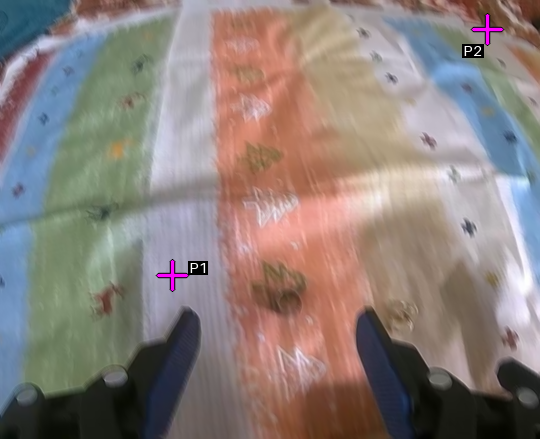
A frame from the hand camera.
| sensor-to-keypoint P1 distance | 23.5 centimetres |
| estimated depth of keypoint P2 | 54.9 centimetres |
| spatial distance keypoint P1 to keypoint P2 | 84.9 centimetres |
